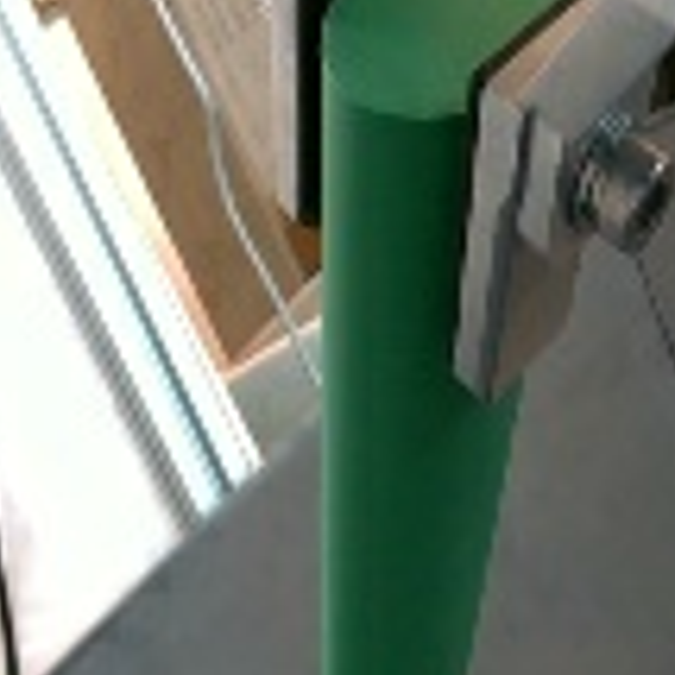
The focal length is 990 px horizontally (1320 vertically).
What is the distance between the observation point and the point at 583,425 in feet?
1.664

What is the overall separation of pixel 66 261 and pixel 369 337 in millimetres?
431

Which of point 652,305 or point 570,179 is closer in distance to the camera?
point 570,179

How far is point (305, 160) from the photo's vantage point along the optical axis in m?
0.140

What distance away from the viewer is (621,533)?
1.543 feet

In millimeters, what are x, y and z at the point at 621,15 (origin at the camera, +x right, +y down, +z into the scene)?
(31, -26, 108)

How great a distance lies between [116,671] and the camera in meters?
0.438

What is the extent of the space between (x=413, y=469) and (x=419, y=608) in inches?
1.23

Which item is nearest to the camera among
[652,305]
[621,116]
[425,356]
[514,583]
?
[621,116]

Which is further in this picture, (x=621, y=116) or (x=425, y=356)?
(x=425, y=356)

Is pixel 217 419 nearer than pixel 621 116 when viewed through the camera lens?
No

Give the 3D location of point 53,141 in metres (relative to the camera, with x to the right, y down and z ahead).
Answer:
(-0.151, -0.077, 0.536)

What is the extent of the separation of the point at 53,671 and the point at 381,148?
0.374 metres

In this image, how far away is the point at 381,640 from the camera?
18.0cm

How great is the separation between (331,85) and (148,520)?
461 mm

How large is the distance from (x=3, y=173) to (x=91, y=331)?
79 millimetres

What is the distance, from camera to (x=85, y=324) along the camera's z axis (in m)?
0.550

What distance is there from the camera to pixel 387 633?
17.8 centimetres

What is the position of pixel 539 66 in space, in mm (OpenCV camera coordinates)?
(22, -22, 107)

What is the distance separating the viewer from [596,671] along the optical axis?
0.430 metres

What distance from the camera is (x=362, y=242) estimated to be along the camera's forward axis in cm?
12.8

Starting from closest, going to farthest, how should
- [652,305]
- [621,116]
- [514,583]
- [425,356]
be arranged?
[621,116] → [425,356] → [514,583] → [652,305]

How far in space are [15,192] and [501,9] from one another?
462 mm
